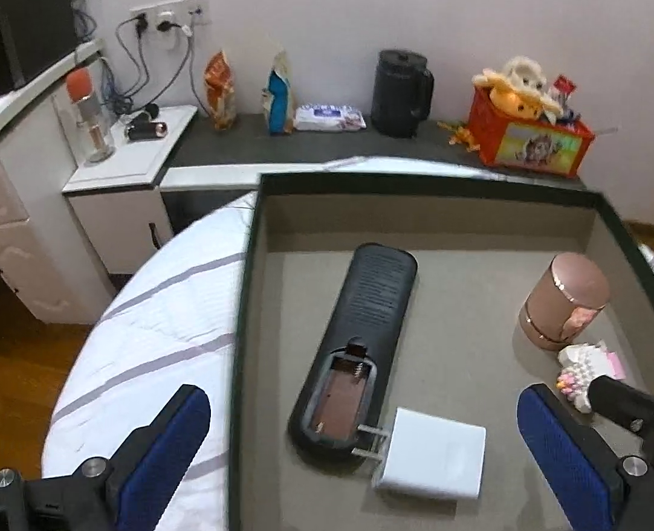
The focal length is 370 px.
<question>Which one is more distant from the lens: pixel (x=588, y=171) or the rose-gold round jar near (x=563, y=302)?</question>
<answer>pixel (x=588, y=171)</answer>
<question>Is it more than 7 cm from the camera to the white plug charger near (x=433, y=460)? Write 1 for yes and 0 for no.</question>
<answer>1</answer>
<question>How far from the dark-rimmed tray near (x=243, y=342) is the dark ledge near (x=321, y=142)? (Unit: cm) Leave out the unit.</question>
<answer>85</answer>
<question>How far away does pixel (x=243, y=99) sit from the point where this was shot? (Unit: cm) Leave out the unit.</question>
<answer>102</answer>
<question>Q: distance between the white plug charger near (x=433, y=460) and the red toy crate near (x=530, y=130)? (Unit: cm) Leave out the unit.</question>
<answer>93</answer>
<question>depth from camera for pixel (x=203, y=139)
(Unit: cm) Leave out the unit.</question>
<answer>95</answer>
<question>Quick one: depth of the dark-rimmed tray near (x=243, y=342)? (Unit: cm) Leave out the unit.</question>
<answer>17</answer>
